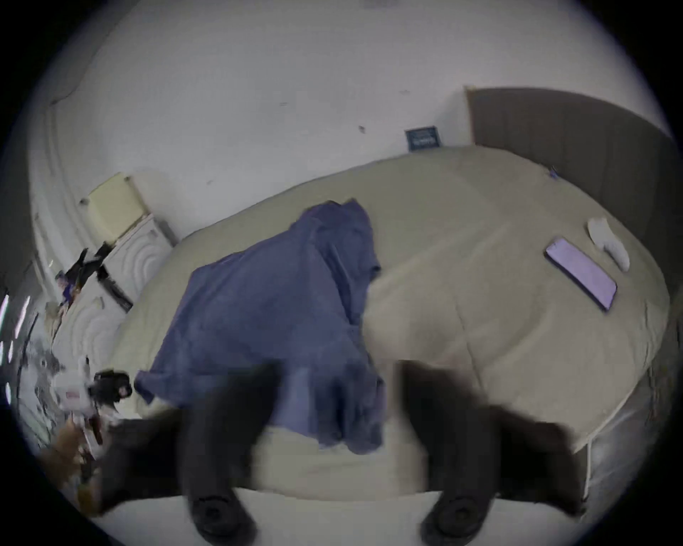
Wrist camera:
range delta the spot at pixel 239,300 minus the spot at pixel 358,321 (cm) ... 12
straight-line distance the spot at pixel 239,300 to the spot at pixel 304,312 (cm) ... 18
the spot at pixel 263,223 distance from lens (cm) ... 71
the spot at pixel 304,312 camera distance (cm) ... 31
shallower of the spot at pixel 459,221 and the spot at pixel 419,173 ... spot at pixel 459,221
